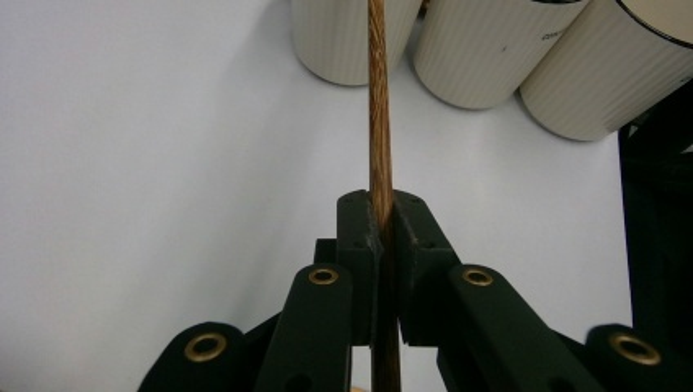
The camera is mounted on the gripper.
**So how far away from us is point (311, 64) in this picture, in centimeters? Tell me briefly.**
The estimated depth of point (311, 64) from the camera is 25.8 cm.

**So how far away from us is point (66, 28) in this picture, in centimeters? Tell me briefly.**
The estimated depth of point (66, 28) from the camera is 26.1 cm.

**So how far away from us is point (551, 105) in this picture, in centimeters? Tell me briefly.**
The estimated depth of point (551, 105) from the camera is 25.8 cm.

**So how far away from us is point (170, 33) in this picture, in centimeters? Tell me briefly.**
The estimated depth of point (170, 33) from the camera is 27.1 cm.

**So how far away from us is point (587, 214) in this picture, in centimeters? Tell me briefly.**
The estimated depth of point (587, 214) from the camera is 24.9 cm.

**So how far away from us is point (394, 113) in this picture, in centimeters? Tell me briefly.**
The estimated depth of point (394, 113) from the camera is 26.4 cm.

